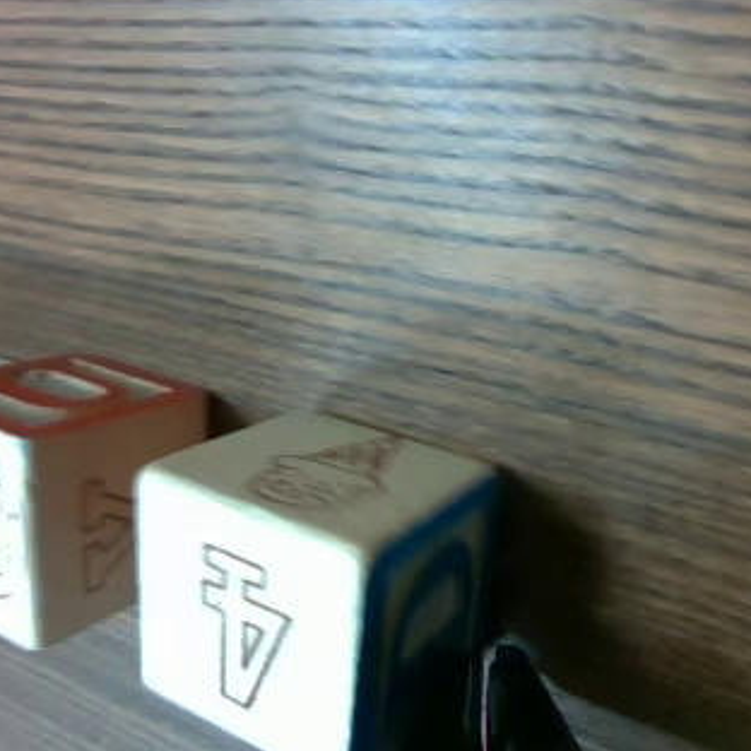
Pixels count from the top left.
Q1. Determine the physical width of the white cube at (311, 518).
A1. 0.039 m

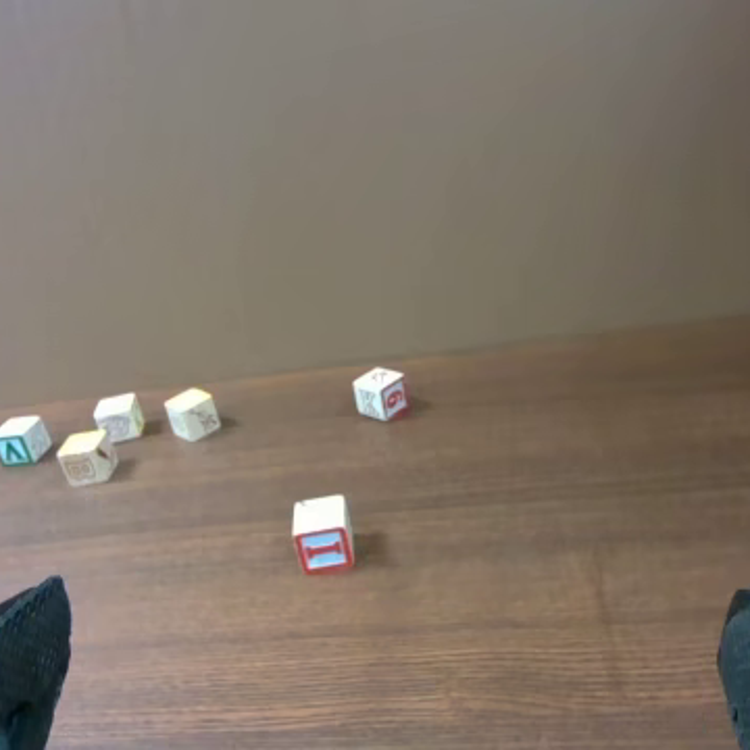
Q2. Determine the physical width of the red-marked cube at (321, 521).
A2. 0.033 m

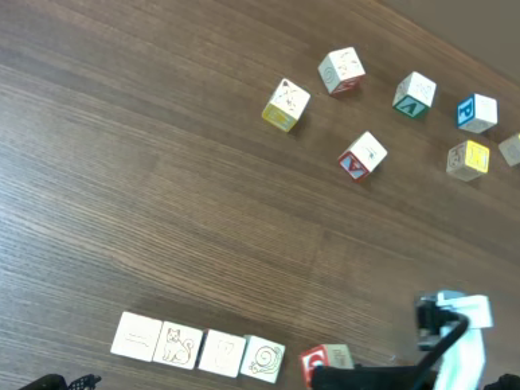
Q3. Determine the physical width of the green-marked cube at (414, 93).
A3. 0.039 m

